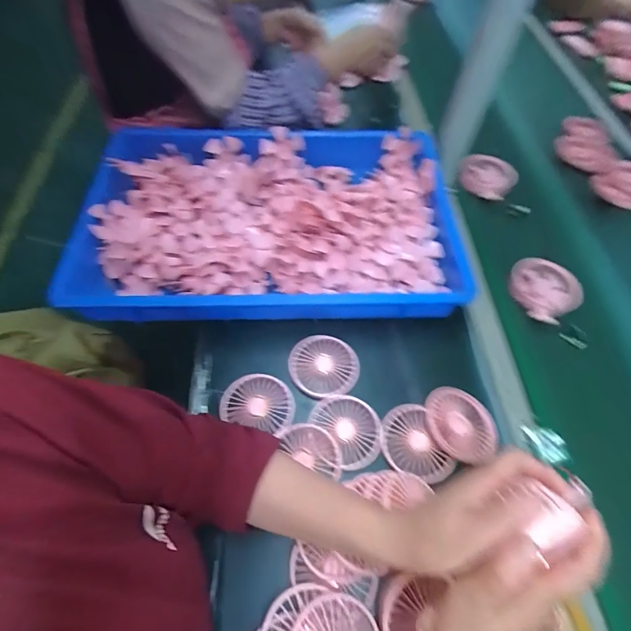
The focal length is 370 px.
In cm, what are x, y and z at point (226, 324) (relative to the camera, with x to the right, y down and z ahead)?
(-13.0, 1.3, 53.9)

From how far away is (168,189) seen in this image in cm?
60.1

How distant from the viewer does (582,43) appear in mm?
1055

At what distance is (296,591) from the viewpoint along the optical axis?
36.0 centimetres

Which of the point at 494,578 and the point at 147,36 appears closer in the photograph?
the point at 494,578

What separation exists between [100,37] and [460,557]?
967 millimetres

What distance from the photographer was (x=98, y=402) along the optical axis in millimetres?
253

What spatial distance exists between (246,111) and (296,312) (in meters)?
0.420

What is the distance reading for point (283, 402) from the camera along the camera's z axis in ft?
1.539

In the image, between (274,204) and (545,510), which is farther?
(274,204)

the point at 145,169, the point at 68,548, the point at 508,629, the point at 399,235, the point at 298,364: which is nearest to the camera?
the point at 68,548

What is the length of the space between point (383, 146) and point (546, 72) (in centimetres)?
25.7

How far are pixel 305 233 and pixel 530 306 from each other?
0.359 m

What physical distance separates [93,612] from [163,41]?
78.0cm

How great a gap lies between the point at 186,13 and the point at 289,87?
0.717ft

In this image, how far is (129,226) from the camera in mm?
550

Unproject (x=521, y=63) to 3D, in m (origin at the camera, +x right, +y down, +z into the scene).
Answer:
(0.293, -0.359, 0.524)

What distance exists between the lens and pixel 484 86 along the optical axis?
22.86 inches

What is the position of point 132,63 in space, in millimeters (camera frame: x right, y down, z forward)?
(-347, -477, 699)

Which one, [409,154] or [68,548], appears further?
[409,154]

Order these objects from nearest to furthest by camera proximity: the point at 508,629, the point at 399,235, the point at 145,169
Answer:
the point at 508,629 → the point at 399,235 → the point at 145,169

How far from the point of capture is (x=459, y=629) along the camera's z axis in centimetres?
24.5

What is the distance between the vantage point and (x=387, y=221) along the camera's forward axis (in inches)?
23.03
